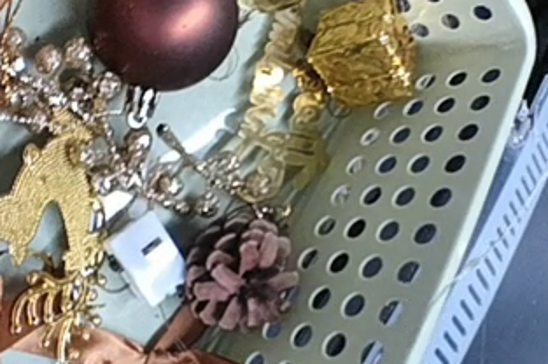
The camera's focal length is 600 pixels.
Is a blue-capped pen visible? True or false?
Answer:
False
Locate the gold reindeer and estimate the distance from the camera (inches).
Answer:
column 18, row 207, 6.4in
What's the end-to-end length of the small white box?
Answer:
1.1in
